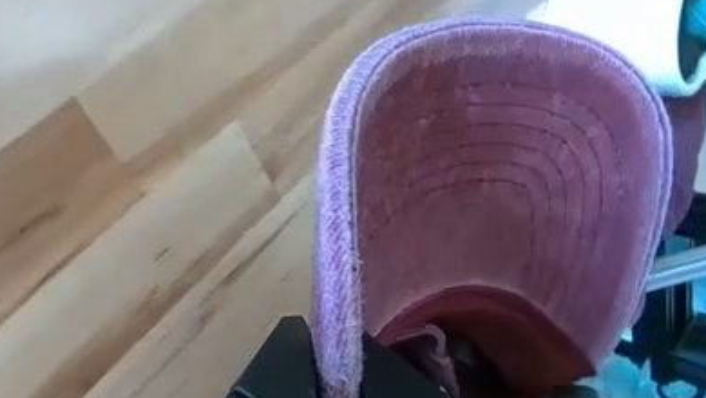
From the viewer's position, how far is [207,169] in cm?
22.8

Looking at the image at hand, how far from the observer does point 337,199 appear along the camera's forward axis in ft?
0.302

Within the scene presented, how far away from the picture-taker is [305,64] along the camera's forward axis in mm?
257

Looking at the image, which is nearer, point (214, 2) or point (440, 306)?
point (440, 306)

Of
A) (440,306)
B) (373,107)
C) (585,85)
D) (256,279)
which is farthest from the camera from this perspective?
(256,279)

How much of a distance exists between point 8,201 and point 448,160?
0.439ft

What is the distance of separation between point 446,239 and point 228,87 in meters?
0.114

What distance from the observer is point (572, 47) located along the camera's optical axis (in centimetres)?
13.6

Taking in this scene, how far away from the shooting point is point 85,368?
0.201 m

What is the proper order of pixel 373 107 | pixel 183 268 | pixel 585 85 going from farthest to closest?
pixel 183 268, pixel 585 85, pixel 373 107

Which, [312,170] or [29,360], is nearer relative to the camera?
[29,360]

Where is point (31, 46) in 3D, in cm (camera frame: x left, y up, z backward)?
(9.8, 4.7, -17.3)

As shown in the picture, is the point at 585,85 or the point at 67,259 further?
the point at 67,259

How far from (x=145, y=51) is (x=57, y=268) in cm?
8.1

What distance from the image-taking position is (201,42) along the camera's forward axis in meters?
0.217

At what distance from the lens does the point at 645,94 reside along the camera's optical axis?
0.144 metres

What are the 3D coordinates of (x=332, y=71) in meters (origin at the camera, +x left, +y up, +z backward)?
(0.010, 0.057, -0.269)

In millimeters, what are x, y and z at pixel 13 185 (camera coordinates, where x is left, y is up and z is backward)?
(107, 5, -174)

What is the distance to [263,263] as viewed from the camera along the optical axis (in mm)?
257

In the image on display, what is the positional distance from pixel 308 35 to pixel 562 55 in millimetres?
140

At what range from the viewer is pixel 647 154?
149 millimetres

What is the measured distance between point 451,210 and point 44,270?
0.438ft

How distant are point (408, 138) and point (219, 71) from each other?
11.4cm
